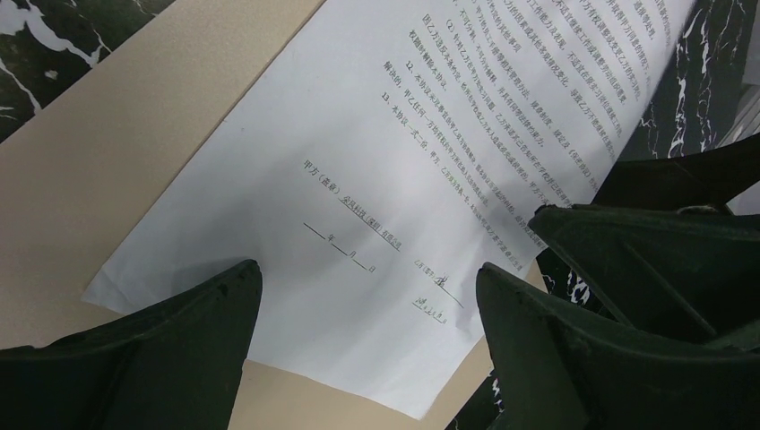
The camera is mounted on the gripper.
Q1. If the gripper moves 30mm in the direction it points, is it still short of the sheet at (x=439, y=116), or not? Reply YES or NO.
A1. YES.

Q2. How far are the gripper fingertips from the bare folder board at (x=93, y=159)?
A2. 93mm from the fingertips.

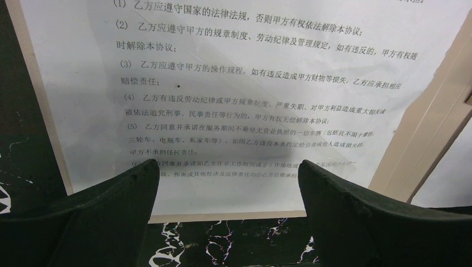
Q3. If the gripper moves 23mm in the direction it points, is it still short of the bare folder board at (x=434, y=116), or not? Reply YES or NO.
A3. YES.

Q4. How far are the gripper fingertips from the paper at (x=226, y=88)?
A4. 47mm from the fingertips.

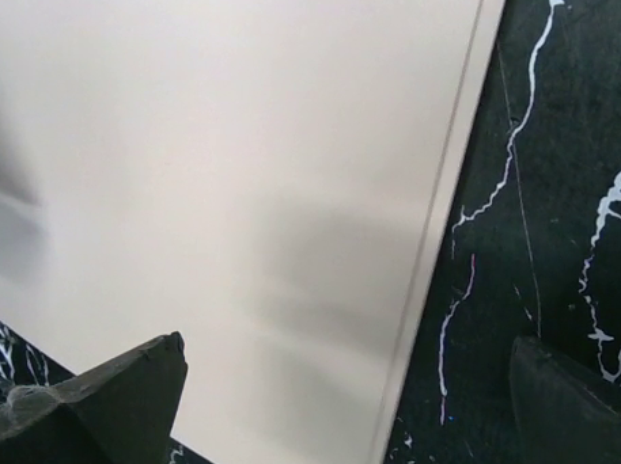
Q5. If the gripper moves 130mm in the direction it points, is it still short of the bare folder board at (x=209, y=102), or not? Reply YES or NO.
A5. NO.

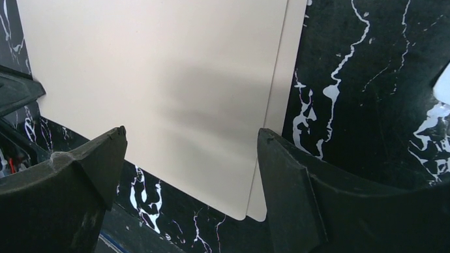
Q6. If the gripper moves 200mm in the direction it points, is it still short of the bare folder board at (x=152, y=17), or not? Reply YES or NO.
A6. NO.

